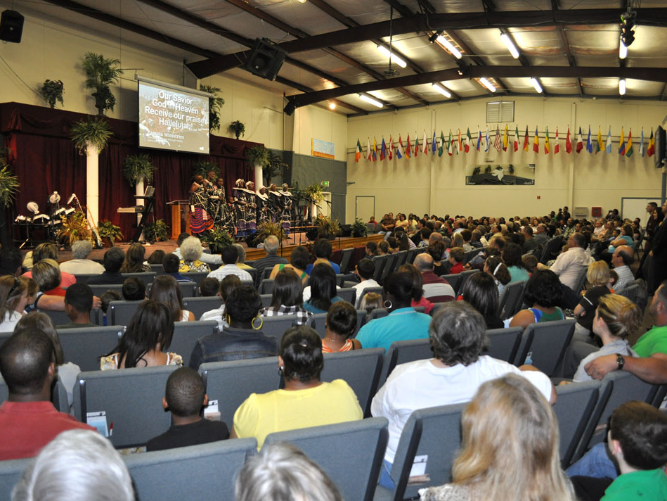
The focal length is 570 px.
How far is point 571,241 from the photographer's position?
22.6 ft

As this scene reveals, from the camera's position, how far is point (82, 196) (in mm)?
11933

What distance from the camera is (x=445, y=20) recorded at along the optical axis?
37.5 feet

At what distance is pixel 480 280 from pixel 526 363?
0.58 m

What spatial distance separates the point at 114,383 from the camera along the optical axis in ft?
7.80

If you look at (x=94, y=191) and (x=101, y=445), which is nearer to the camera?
(x=101, y=445)

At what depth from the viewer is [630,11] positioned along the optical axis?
29.5 feet

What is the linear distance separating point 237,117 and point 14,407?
50.7ft

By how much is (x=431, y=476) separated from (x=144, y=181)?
12.3 m

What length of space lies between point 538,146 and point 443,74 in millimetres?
4958

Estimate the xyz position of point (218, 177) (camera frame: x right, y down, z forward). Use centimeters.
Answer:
(-307, -195, 1528)

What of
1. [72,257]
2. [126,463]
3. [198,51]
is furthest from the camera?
[198,51]

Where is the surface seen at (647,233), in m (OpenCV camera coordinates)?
(5.43, -0.30, 9.82)

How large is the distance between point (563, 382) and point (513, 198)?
17911 millimetres

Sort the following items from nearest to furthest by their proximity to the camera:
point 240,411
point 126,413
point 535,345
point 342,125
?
point 240,411, point 126,413, point 535,345, point 342,125

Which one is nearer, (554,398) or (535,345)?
(554,398)

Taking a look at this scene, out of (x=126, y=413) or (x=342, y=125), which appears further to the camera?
(x=342, y=125)

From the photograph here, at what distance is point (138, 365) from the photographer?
9.01 feet

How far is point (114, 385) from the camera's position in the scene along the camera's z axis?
2.38 metres

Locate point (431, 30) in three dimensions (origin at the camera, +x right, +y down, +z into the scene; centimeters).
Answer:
(200, -450, 1167)

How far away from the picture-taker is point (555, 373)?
3.77 meters

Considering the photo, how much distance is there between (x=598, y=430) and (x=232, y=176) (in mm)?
14373

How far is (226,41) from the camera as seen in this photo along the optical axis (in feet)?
43.7
